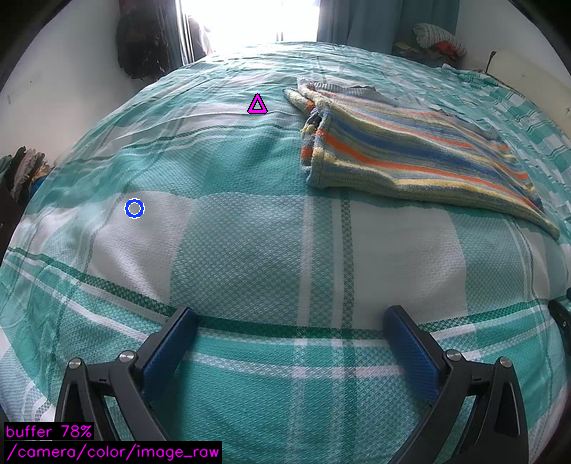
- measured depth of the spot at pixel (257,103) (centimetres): 22.7
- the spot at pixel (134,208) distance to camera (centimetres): 12.7
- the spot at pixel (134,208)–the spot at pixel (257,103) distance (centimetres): 19.0
